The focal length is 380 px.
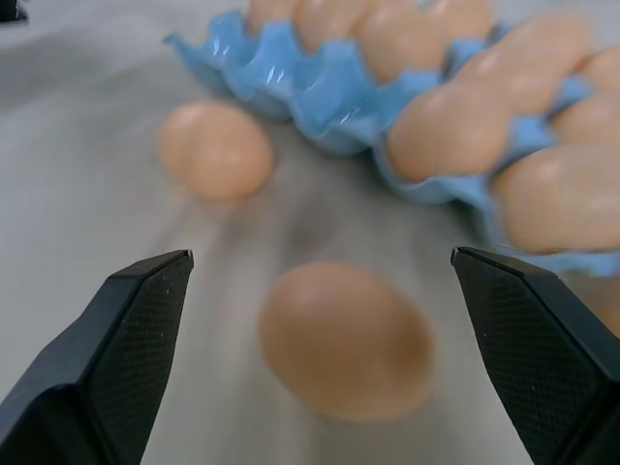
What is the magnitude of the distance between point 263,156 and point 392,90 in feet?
0.260

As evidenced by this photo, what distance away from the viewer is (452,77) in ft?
0.682

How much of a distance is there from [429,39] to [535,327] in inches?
7.65

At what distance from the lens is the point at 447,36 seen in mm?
224

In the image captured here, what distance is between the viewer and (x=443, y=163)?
165 mm

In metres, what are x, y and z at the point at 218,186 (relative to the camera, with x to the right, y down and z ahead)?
(-0.039, -0.020, 0.171)

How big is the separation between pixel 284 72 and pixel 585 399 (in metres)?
0.211

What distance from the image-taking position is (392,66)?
210mm

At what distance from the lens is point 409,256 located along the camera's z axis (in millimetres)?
160

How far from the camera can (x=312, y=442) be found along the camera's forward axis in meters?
0.108

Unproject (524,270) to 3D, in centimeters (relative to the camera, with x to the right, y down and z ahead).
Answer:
(4.4, 0.8, 7.6)

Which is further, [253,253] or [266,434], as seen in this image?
[253,253]

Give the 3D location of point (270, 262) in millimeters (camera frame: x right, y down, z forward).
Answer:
(-15, 13, 163)

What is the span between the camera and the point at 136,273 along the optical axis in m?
0.076

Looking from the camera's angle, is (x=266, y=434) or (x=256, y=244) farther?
(x=256, y=244)

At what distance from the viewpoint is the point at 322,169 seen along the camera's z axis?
20.9 cm

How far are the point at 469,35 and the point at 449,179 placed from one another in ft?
0.402

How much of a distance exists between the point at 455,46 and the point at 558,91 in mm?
63

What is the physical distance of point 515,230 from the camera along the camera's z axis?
154 mm

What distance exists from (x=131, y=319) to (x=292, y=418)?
6.6cm
